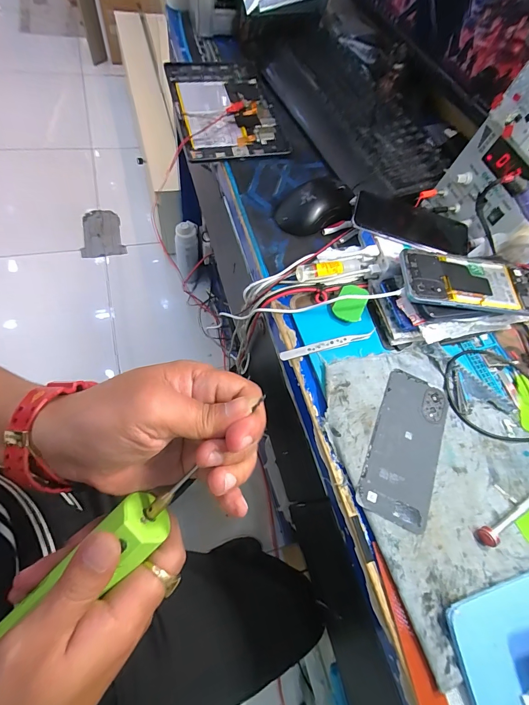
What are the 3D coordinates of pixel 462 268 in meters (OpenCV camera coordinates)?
(0.240, -0.102, 0.409)

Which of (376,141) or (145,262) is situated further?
(145,262)

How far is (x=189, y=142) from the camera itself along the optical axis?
520 millimetres

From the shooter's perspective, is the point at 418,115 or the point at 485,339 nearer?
the point at 485,339

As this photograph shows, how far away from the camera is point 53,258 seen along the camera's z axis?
1.374 m

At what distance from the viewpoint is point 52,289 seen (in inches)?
56.54

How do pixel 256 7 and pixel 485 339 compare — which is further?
pixel 256 7

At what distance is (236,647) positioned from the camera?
1.538ft

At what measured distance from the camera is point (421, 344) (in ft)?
1.353

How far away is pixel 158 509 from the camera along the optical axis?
0.654 feet

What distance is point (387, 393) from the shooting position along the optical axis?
1.257 feet

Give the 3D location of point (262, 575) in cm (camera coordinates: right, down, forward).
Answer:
(-0.4, 35.2, 53.3)

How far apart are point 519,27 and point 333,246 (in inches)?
15.83

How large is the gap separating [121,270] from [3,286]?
1.512 feet

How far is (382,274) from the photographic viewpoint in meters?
0.439

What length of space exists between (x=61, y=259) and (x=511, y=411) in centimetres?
157.1

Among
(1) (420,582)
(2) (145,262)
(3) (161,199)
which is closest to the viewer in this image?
(1) (420,582)

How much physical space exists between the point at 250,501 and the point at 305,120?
0.959m

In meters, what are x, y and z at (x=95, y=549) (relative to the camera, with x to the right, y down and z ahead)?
(-0.086, 0.100, 0.172)

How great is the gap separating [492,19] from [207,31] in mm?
502

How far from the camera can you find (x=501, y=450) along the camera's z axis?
1.226 ft

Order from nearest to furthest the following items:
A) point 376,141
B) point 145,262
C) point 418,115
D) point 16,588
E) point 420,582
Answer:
point 16,588, point 420,582, point 376,141, point 418,115, point 145,262

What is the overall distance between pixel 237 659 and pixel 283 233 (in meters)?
0.590
